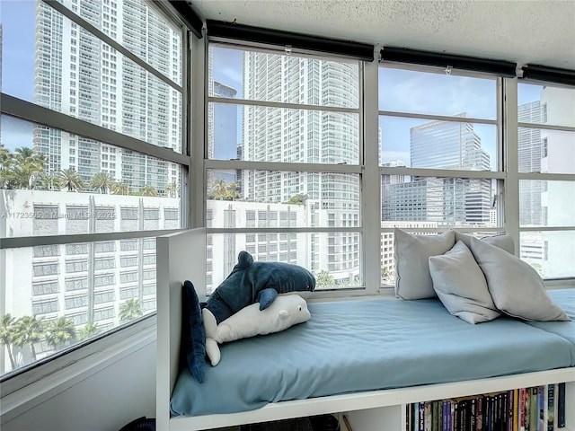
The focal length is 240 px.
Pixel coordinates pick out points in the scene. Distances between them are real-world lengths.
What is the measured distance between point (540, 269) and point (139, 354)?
3011 mm

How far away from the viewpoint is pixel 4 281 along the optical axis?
2.31ft

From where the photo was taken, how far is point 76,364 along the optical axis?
885mm

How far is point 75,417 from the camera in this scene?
841mm

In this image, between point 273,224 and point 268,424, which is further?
point 273,224

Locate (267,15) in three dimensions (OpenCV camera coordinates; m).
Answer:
(-0.12, -1.22, 1.49)

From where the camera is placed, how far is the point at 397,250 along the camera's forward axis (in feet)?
5.43

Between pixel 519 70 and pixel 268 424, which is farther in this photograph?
pixel 519 70

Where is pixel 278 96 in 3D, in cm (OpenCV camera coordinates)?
(-7, -85, 173)

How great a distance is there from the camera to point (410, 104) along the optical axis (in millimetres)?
1909

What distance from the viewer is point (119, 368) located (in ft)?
3.27

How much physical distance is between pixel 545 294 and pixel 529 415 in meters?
0.59

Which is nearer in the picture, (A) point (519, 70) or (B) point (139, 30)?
(B) point (139, 30)

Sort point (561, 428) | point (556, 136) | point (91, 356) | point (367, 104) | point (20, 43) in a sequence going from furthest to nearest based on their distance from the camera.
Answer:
point (556, 136), point (367, 104), point (561, 428), point (91, 356), point (20, 43)

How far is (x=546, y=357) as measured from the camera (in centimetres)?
105

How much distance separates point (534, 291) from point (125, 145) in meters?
2.16

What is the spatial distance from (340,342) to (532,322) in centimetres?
108

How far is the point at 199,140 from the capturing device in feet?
5.22

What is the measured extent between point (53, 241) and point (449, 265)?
71.9 inches

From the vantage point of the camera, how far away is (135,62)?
1.16 meters

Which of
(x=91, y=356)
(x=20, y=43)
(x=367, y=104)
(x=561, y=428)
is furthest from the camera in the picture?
(x=367, y=104)

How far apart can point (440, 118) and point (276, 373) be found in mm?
2123

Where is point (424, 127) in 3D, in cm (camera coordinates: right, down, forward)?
(109, -70, 192)
